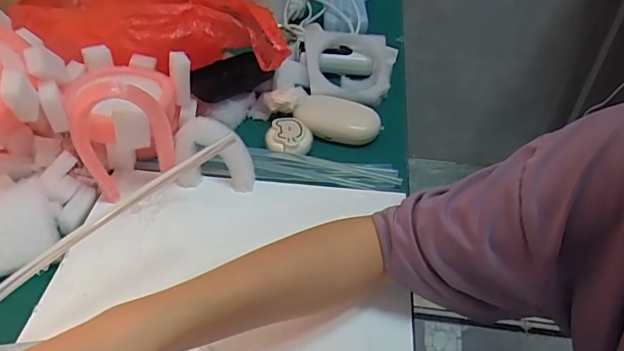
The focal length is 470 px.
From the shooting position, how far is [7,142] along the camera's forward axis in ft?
1.515

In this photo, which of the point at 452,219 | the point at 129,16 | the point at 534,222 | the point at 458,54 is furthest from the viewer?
the point at 458,54

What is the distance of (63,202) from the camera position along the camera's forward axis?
43.9cm

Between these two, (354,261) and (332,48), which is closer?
(354,261)

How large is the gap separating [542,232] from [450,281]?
3.03 inches

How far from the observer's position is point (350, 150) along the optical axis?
20.86 inches

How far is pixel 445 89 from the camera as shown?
59.24 inches

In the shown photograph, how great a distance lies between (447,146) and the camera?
1545 mm

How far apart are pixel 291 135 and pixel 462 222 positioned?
241 millimetres

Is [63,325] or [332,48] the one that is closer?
[63,325]

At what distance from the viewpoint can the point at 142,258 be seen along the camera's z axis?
0.423 metres

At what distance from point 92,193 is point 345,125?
269 millimetres

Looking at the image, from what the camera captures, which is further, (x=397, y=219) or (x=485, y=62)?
(x=485, y=62)

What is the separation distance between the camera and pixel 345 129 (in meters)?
0.530

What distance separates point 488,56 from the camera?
1.484 m

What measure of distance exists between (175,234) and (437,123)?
48.01 inches

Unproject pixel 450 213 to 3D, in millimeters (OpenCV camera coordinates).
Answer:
(92, 25, 314)

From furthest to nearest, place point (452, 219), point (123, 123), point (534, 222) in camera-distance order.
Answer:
point (123, 123) > point (452, 219) > point (534, 222)

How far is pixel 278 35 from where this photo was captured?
487 mm

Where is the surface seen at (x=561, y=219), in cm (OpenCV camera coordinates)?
(14.1, 2.5, 26.8)

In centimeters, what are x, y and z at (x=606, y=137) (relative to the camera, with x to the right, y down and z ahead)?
(15.5, -2.0, 24.9)

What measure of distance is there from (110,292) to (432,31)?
1208 mm

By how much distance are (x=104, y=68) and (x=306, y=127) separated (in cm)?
21.7
